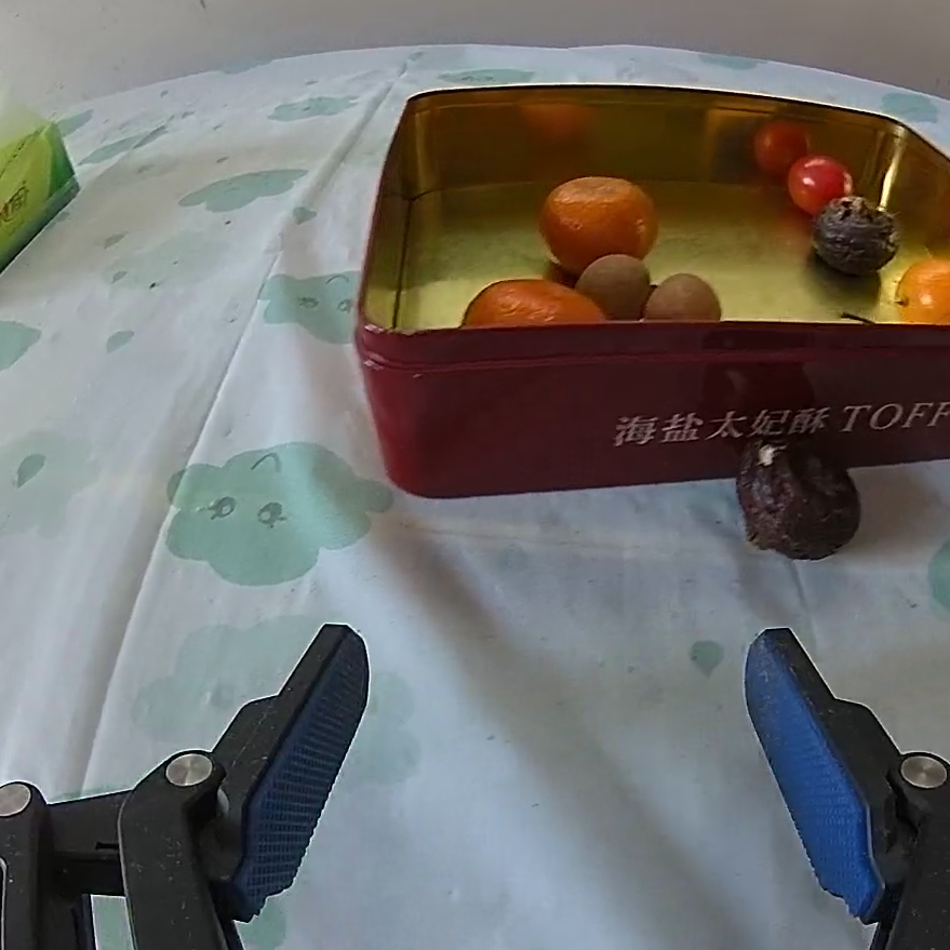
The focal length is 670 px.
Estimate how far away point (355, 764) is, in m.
0.122
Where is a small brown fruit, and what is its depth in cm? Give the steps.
Position in the image: (680, 296)
Edge pixels: (647, 297), (717, 297)
Apparent size = 717 - 647 = 70 px
Real size ≈ 2.2 cm
Distance from the camera = focal length * real size / apparent size = 670 * 2.2 / 70 = 21.1 cm
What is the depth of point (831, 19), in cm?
52.5
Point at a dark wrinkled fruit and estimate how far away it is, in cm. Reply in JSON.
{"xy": [800, 502], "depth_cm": 14.2}
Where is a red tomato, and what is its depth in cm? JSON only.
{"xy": [818, 179], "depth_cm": 26.6}
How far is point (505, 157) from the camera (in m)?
0.273
